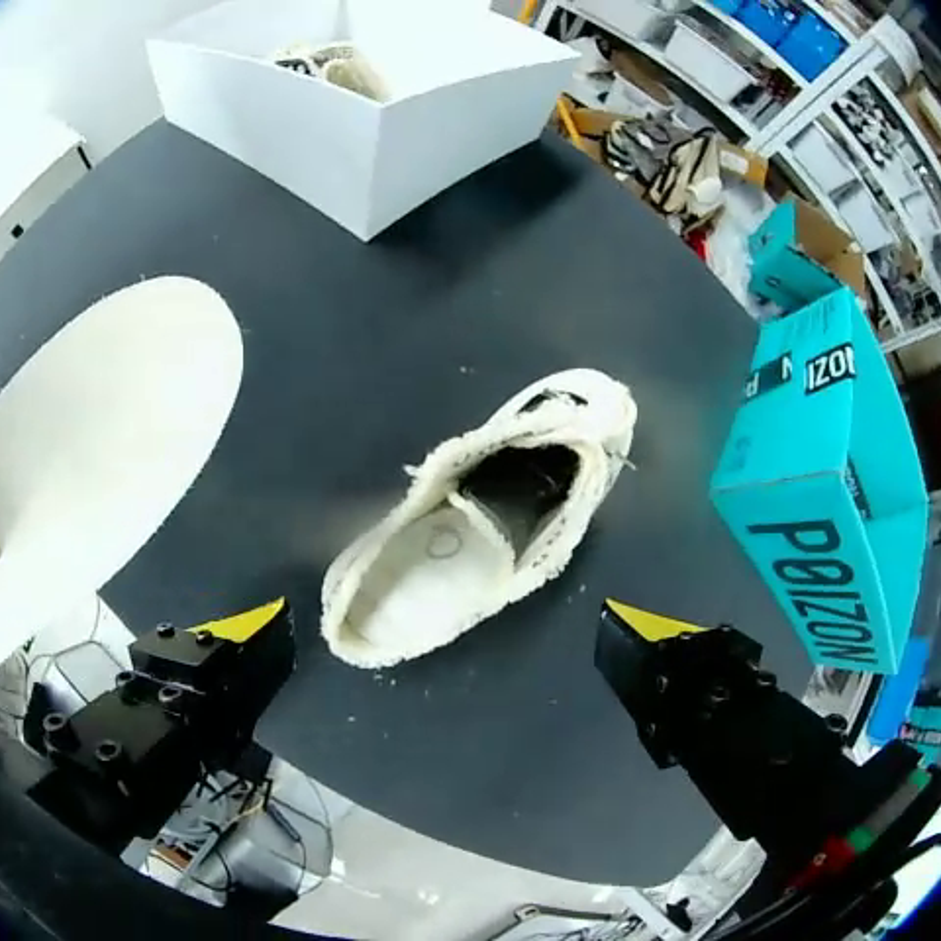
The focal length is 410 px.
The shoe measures 3 in across.
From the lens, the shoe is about 8 in away.
